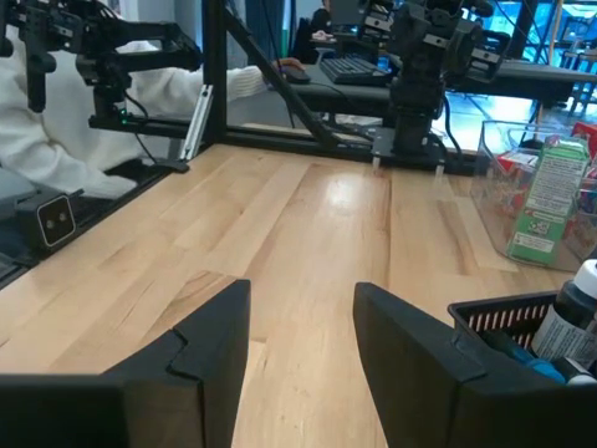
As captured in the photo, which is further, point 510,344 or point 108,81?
point 108,81

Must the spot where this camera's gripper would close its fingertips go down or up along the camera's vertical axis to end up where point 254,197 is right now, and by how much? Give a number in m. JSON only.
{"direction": "up", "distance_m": 0.056}

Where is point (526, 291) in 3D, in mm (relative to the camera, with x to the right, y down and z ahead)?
(224, 67, 410)

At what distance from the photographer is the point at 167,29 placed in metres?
0.872

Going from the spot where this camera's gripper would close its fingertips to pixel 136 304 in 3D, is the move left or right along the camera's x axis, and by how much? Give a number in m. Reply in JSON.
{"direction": "left", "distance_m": 0.143}

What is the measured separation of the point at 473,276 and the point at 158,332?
312mm

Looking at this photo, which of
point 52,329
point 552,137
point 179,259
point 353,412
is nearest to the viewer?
point 353,412

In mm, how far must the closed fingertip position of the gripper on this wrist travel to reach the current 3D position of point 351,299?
272

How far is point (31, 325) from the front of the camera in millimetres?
303

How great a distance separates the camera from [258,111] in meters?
0.894

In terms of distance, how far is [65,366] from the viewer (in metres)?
0.271

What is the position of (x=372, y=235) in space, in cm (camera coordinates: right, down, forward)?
(8.7, 1.4, 48.6)

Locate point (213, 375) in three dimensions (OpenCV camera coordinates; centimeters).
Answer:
(-1.4, 2.4, 6.4)

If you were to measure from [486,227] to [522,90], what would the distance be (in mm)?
677

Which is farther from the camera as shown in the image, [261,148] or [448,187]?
[261,148]

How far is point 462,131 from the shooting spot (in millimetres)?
879

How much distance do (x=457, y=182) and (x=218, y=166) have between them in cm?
39.2

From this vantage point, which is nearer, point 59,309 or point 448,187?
point 59,309

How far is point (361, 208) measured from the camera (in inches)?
21.78

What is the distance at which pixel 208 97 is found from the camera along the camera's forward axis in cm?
72.0

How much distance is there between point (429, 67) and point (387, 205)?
218 mm

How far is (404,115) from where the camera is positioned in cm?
69.8

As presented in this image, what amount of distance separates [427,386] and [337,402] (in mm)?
223

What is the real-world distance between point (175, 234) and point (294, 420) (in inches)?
10.35

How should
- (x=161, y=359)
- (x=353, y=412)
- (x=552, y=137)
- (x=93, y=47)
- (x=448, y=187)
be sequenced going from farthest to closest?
1. (x=93, y=47)
2. (x=448, y=187)
3. (x=552, y=137)
4. (x=353, y=412)
5. (x=161, y=359)

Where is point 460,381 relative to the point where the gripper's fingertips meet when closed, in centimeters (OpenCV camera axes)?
(2.0, 0.4, -5.0)

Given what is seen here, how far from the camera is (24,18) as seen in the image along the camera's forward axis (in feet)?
2.053
